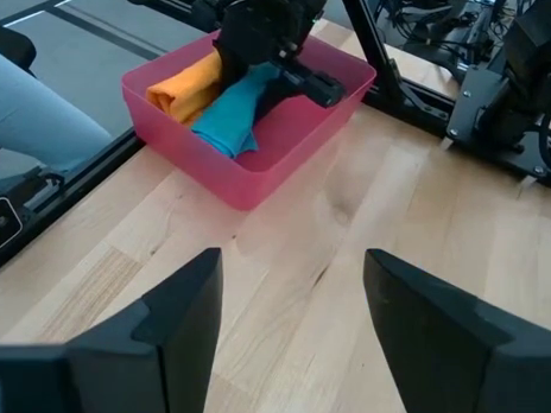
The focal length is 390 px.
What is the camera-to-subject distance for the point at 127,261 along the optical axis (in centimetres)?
32.7

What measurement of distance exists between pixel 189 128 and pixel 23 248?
0.579 feet

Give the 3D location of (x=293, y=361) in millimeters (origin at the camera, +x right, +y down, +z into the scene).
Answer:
(14, 124, 308)

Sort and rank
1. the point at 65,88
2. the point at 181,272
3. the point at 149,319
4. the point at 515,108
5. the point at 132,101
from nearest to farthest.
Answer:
the point at 149,319 → the point at 181,272 → the point at 132,101 → the point at 515,108 → the point at 65,88

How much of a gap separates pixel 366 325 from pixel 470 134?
12.28 inches

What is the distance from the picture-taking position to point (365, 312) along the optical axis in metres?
0.35

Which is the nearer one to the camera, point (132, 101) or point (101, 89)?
point (132, 101)

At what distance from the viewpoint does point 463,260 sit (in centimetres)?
41.7

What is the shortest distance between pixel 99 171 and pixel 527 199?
515 mm

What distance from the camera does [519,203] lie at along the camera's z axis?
49.8 centimetres

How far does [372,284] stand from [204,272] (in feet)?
0.14

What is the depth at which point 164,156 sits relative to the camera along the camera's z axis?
15.89 inches

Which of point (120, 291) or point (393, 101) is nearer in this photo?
point (120, 291)

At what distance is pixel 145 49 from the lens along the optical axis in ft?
5.38

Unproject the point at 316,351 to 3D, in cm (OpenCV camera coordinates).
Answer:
(3.3, 11.9, 31.7)

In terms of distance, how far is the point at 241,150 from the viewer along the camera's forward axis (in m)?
0.42

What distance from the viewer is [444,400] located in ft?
0.22

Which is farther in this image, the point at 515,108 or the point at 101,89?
the point at 101,89

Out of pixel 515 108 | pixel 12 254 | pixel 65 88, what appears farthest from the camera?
pixel 65 88

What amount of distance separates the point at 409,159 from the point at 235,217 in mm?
253

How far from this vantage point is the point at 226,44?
0.36 metres

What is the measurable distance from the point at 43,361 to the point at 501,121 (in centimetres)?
55.2

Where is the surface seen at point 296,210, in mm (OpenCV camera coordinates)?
(21, 4, 406)
